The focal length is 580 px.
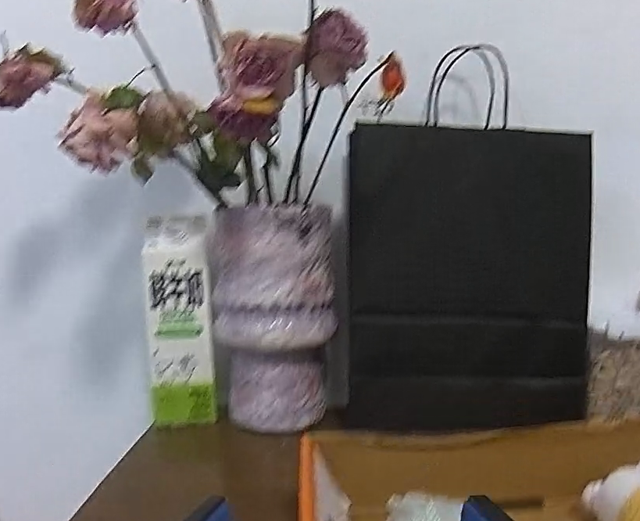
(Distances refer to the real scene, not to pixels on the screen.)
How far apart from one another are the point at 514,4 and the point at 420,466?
1.835 ft

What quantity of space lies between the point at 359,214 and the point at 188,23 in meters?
0.347

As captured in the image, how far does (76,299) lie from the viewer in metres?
0.728

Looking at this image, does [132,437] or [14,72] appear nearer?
[14,72]

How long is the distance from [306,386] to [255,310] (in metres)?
0.103

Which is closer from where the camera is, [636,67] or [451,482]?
[451,482]

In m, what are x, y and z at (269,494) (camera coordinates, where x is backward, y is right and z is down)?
(-0.462, -0.044, 0.195)

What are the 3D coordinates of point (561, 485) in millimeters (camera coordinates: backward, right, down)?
(-417, 196, 176)

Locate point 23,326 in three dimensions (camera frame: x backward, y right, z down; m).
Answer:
(-0.739, -0.414, 0.077)

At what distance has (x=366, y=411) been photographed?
0.587 metres

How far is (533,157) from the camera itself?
56.1 centimetres

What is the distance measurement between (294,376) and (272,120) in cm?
26.3

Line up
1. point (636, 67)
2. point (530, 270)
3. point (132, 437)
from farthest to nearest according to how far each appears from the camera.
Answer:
1. point (132, 437)
2. point (636, 67)
3. point (530, 270)

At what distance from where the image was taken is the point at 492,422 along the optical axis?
1.893ft

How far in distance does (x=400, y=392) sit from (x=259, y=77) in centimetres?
33.7

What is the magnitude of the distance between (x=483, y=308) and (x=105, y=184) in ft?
1.593

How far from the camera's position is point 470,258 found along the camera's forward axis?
576mm

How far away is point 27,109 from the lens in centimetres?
71.7

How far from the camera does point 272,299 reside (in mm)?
577

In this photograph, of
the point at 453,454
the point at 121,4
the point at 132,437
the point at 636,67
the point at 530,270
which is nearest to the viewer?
the point at 453,454

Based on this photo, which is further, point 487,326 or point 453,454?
point 487,326

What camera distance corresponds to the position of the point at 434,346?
582 mm

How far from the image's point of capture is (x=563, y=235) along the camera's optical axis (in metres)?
0.559
